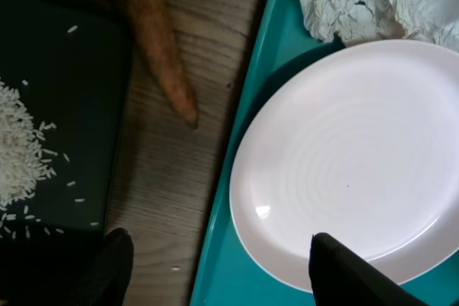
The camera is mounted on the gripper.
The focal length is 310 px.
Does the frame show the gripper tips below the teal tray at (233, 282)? no
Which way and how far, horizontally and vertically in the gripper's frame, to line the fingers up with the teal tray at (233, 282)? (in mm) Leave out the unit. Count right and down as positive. (9, 144)
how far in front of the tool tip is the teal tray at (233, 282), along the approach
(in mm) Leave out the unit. 101
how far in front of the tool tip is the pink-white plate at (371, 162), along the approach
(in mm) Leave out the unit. 114
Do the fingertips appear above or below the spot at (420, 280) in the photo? above
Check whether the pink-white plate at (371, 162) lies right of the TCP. yes
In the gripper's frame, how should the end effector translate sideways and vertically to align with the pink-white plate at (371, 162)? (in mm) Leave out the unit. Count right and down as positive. (105, 39)
